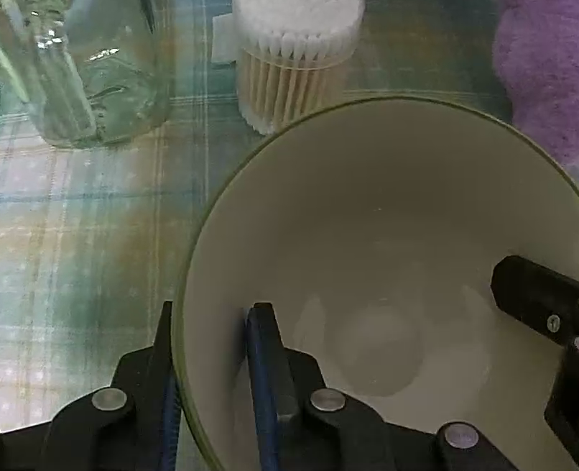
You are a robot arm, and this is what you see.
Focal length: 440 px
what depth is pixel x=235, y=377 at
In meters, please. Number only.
0.114
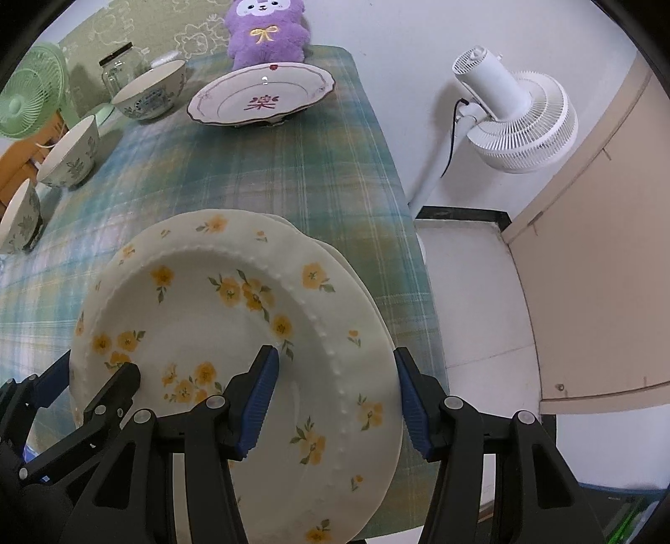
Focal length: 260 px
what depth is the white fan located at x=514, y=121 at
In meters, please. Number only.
0.330
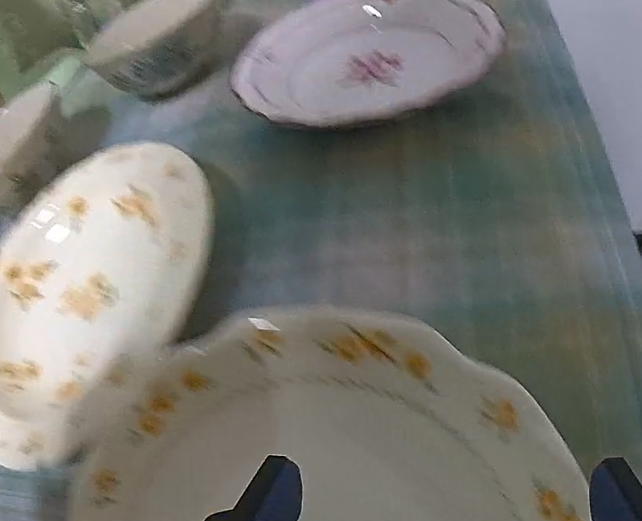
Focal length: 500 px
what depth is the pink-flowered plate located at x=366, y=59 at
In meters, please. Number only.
0.336
